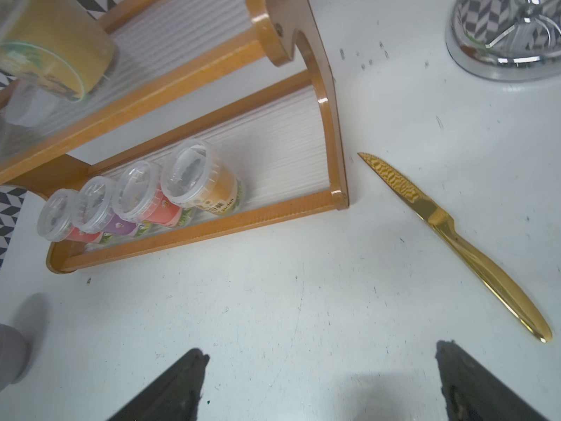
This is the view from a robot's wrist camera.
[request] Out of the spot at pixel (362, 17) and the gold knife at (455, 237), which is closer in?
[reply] The gold knife at (455, 237)
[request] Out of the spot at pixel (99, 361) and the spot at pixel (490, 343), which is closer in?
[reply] The spot at pixel (490, 343)
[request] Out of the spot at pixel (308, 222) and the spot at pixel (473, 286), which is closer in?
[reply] The spot at pixel (473, 286)
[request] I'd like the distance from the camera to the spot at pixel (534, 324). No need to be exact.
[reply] 16 centimeters
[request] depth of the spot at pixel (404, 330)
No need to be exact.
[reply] 19 centimeters
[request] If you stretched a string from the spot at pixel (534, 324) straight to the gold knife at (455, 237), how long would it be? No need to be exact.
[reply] 8 centimeters
